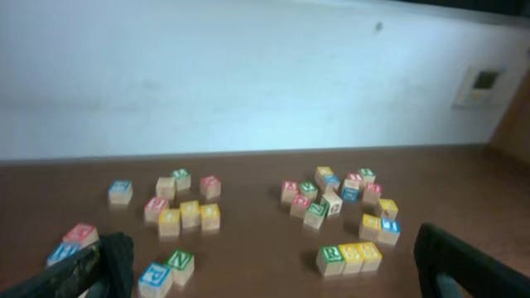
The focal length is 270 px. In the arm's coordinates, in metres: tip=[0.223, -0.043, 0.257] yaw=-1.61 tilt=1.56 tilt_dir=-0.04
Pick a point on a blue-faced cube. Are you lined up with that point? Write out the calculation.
Blue-faced cube: pixel (155, 281)
Going straight down, the gripper lands: below the image
Error right in the image ≈ -0.112 m
Error up in the image ≈ 0.153 m
Image right, in the arm's axes = (cos(yaw), sin(yaw)) = (cos(-1.61), sin(-1.61)) = (-0.039, -0.999)
Image up, in the arm's axes = (-sin(yaw), cos(yaw)) = (0.999, -0.039)
Move = error right × image right + error up × image up = -0.112 × (-0.039, -0.999) + 0.153 × (0.999, -0.039) = (0.157, 0.106) m
New position = tip + move = (0.223, -0.043) + (0.157, 0.106) = (0.380, 0.063) m
Length of the move = √(0.157² + 0.106²) = 0.189 m
Lined up (within 0.02 m)? 0.189 ≥ 0.02, so no
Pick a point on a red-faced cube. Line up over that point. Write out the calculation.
Red-faced cube: pixel (210, 183)
Going straight down, the gripper lands: below the image
Error right in the image ≈ -0.081 m
Error up in the image ≈ 0.368 m
Image right, in the arm's axes = (cos(yaw), sin(yaw)) = (cos(-1.61), sin(-1.61)) = (-0.039, -0.999)
Image up, in the arm's axes = (-sin(yaw), cos(yaw)) = (0.999, -0.039)
Move = error right × image right + error up × image up = -0.081 × (-0.039, -0.999) + 0.368 × (0.999, -0.039) = (0.371, 0.067) m
New position = tip + move = (0.223, -0.043) + (0.371, 0.067) = (0.594, 0.024) m
Length of the move = √(0.371² + 0.067²) = 0.377 m
Lined up to begin with (within 0.02 m)? 0.377 ≥ 0.02, so no
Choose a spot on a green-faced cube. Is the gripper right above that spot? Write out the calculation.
Green-faced cube: pixel (180, 261)
Going straight down, the gripper lands: below the image
Error right in the image ≈ -0.089 m
Error up in the image ≈ 0.187 m
Image right, in the arm's axes = (cos(yaw), sin(yaw)) = (cos(-1.61), sin(-1.61)) = (-0.039, -0.999)
Image up, in the arm's axes = (-sin(yaw), cos(yaw)) = (0.999, -0.039)
Move = error right × image right + error up × image up = -0.089 × (-0.039, -0.999) + 0.187 × (0.999, -0.039) = (0.190, 0.082) m
New position = tip + move = (0.223, -0.043) + (0.190, 0.082) = (0.413, 0.039) m
Length of the move = √(0.190² + 0.082²) = 0.207 m
Lined up (within 0.02 m)? 0.207 ≥ 0.02, so no
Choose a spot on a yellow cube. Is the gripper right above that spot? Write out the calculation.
Yellow cube: pixel (354, 259)
Going straight down, the gripper lands: below the image
Error right in the image ≈ 0.159 m
Error up in the image ≈ 0.211 m
Image right, in the arm's axes = (cos(yaw), sin(yaw)) = (cos(-1.61), sin(-1.61)) = (-0.039, -0.999)
Image up, in the arm's axes = (-sin(yaw), cos(yaw)) = (0.999, -0.039)
Move = error right × image right + error up × image up = 0.159 × (-0.039, -0.999) + 0.211 × (0.999, -0.039) = (0.205, -0.167) m
New position = tip + move = (0.223, -0.043) + (0.205, -0.167) = (0.428, -0.210) m
Length of the move = √(0.205² + (-0.167)²) = 0.264 m
Lined up (within 0.02 m)? 0.264 ≥ 0.02, so no
